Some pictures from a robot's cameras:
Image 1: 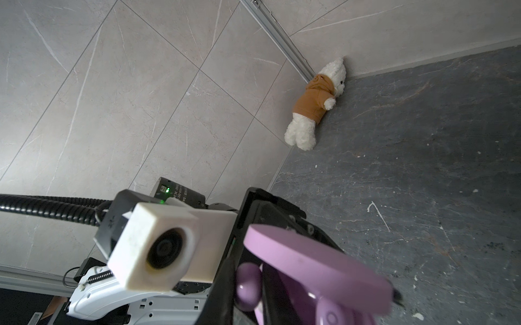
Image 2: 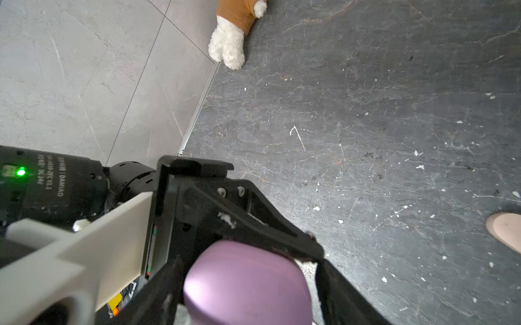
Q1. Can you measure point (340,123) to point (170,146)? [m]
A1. 0.597 m

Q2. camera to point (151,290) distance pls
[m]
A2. 0.073 m

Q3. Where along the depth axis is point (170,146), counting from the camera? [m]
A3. 0.708 m

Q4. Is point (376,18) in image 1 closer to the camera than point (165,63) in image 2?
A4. yes

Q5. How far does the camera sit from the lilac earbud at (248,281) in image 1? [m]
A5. 0.080 m

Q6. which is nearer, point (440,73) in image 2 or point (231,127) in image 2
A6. point (440,73) in image 2

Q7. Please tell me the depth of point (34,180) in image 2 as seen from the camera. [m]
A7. 0.113 m

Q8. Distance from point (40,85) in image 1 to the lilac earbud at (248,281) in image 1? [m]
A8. 0.683 m

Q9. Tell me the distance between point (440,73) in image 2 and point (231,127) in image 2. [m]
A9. 0.470 m

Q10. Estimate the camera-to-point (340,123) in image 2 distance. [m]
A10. 0.406 m

